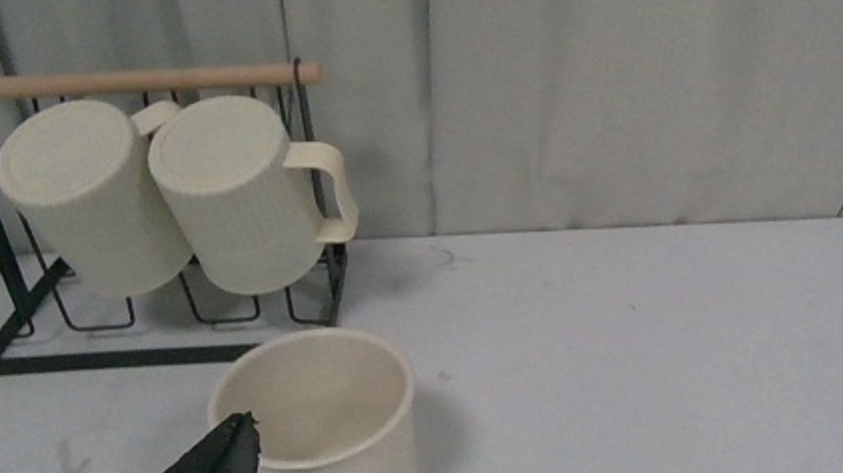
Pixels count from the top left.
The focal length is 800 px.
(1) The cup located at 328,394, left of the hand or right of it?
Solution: For the cup located at 328,394, it's left.
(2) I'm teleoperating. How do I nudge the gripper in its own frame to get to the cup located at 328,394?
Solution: It's 9.2 cm to the left, 21.2 cm down and 24.7 cm forward.
